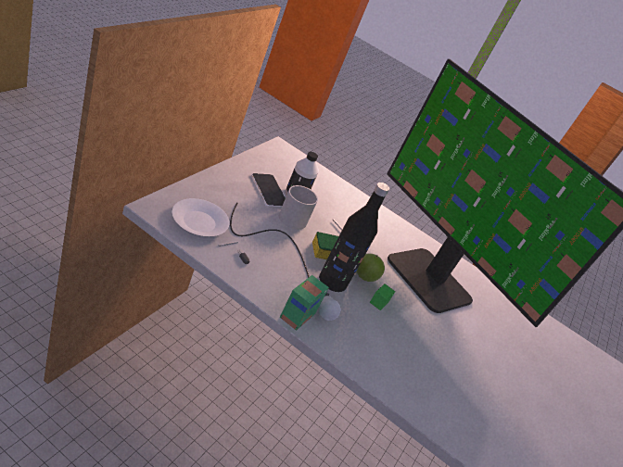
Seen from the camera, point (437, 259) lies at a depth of 1.61 m.
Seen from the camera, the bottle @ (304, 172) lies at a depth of 1.64 m.
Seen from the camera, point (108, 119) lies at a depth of 1.42 m.
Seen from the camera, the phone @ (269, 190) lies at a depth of 1.68 m.
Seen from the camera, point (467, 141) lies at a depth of 1.48 m.
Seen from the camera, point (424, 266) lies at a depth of 1.66 m.
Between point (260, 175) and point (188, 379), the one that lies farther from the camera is point (188, 379).
